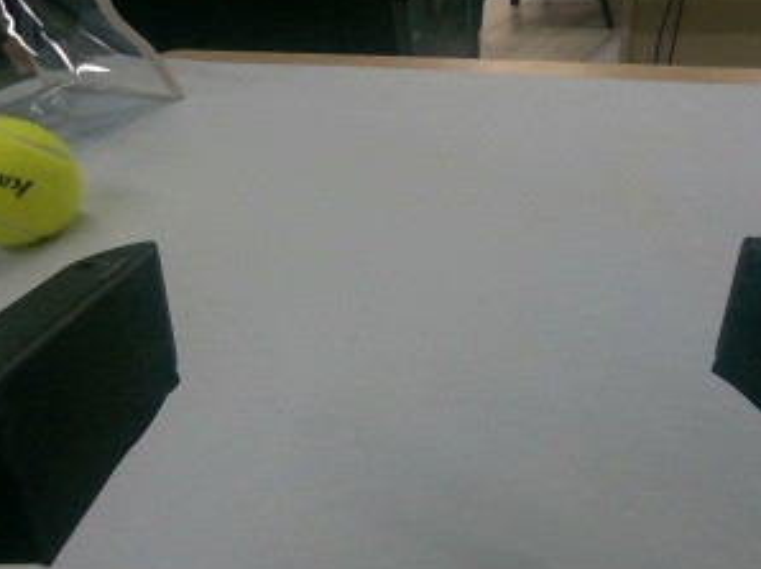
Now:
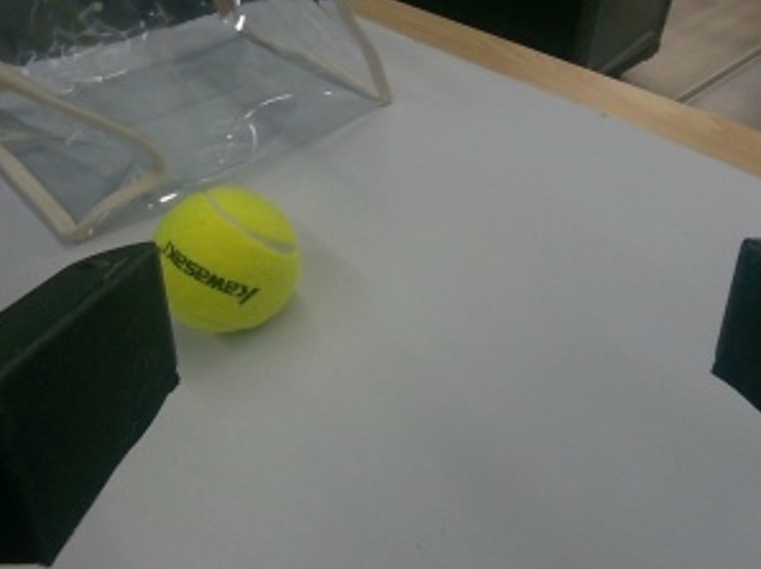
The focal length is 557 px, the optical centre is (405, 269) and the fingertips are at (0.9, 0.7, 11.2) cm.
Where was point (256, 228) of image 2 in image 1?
[20, 134]
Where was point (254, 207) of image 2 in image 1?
[17, 125]
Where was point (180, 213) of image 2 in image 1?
out of view
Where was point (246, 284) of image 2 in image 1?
[19, 177]
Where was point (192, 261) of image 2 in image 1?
out of view
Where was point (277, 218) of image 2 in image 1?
[42, 132]
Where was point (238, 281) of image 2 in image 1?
[10, 175]
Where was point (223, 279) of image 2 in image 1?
out of view
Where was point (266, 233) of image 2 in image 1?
[32, 138]
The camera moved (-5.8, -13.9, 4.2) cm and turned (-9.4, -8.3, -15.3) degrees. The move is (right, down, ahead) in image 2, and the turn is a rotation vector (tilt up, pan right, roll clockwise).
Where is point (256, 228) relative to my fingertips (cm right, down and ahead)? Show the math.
Match in image 1: (20, 134)
Lens distortion: small
Without the rotation = (20, 134) rotated by (9.4, 8.3, 15.3) degrees = (166, -39)
Disparity in y = -39 - 228 = -267 px
Pixels from centre = -39 - 269 = -308 px
Depth = (focal length * move down - pixels from centre * move ahead) / disparity = (557 * (-13.9) - (-308) * 4.2) / (-267) = (-7742.3 - (-1293.6)) / (-267) = -6448.7 / (-267) = 24.2 cm
Right of the camera = (x - centre x) * depth / focal length = (256 - 405) * 24.2 / 557 = -6.5 cm
Down from the camera = (y - centre y) * depth / focal length = (228 - 269) * 24.2 / 557 = -1.8 cm
From the fingertips = (right, down, depth) - fingertips = (-6.5, -1.8, 24.2) - (0.9, 0.7, 11.2) = (-7.4, -2.5, 13.0) cm
Is that point where the fingertips would close? no
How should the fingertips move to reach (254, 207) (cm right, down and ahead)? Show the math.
Match in image 1: (17, 125)
Lens distortion: small
Without the rotation = (17, 125) rotated by (9.4, 8.3, 15.3) degrees = (165, -49)
Disparity in y = -49 - 207 = -256 px
Pixels from centre = -49 - 269 = -318 px
Depth = (focal length * move down - pixels from centre * move ahead) / disparity = (557 * (-13.9) - (-318) * 4.2) / (-256) = (-7742.3 - (-1335.6)) / (-256) = -6406.7 / (-256) = 25.0 cm
Right of the camera = (x - centre x) * depth / focal length = (254 - 405) * 25.0 / 557 = -6.8 cm
Down from the camera = (y - centre y) * depth / focal length = (207 - 269) * 25.0 / 557 = -2.8 cm
From the fingertips = (right, down, depth) - fingertips = (-6.8, -2.8, 25.0) - (0.9, 0.7, 11.2) = (-7.7, -3.5, 13.8) cm
Is that point where the fingertips would close? no
